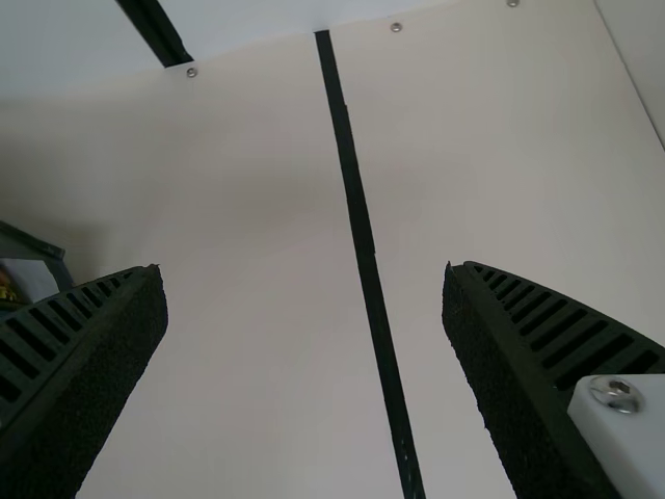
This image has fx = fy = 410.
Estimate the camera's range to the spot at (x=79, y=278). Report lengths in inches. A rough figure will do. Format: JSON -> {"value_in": 17}
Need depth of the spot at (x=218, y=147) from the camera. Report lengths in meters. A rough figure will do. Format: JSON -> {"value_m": 0.47}
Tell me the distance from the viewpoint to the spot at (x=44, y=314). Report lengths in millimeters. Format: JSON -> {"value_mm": 86}
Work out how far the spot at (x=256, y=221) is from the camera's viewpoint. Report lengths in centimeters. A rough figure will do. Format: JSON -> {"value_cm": 43}
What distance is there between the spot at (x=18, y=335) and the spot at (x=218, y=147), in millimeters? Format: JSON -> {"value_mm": 416}
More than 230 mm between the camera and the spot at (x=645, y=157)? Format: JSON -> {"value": true}
